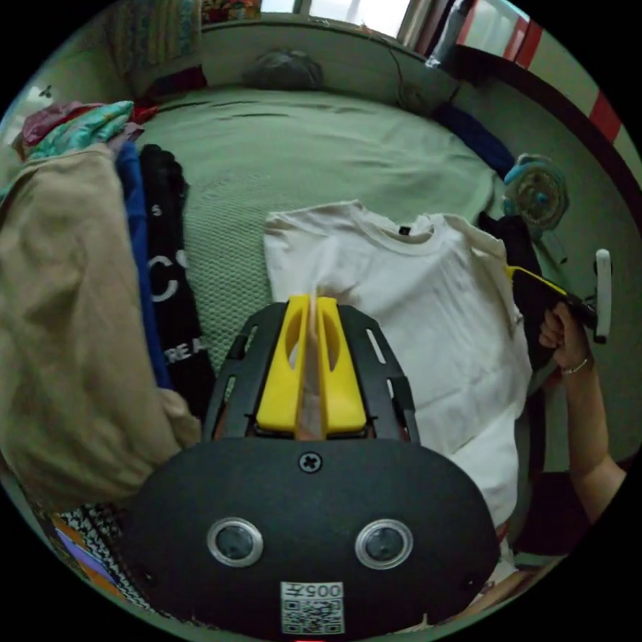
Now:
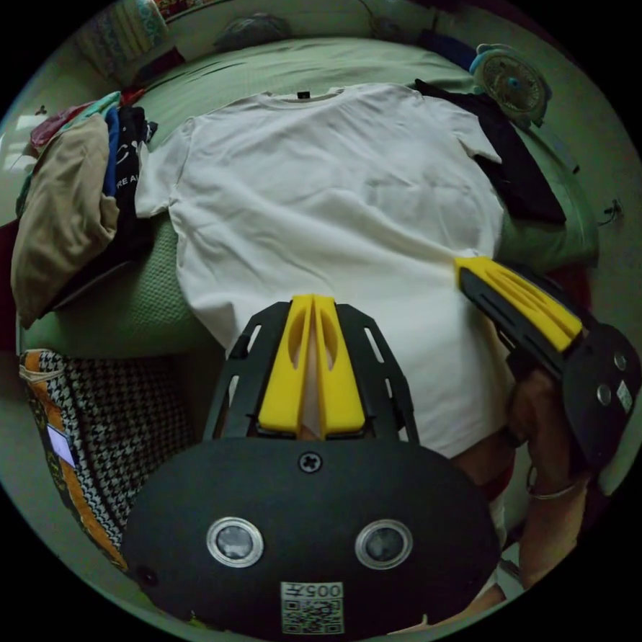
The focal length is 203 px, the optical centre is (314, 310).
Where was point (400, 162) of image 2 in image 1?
[483, 347]
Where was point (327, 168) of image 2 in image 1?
[441, 364]
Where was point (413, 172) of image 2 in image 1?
[490, 357]
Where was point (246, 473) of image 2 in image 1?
on the gripper
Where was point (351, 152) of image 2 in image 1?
[455, 339]
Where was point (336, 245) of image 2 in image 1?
[445, 444]
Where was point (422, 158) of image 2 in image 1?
[494, 335]
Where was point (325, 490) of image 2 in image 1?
on the gripper
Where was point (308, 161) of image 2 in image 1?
[426, 352]
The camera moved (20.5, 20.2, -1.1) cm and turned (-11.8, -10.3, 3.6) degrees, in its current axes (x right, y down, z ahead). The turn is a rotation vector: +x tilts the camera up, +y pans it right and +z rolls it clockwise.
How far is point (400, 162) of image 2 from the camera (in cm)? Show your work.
Same point in image 1: (483, 347)
Lens distortion: too large to triangulate
Depth ≈ 22.7 cm
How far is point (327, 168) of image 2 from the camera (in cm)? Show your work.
Same point in image 1: (441, 364)
Lens distortion: too large to triangulate
Depth ≈ 23.0 cm
